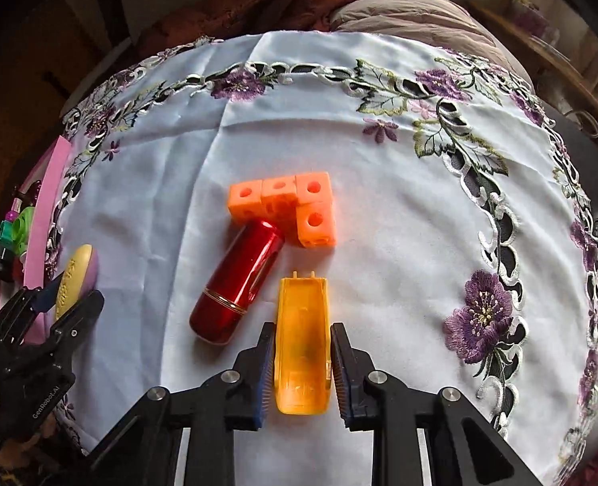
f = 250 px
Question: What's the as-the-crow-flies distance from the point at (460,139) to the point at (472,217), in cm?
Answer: About 7.9 cm apart.

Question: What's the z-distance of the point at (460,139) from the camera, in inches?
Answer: That's 6.6 in.

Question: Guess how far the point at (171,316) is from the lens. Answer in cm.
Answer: I'd estimate 13.6 cm.

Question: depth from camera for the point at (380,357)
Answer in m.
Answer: It's roughly 0.120 m from the lens.

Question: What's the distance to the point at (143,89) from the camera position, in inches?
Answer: Depth: 9.4 in.

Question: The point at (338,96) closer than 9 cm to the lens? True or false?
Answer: false

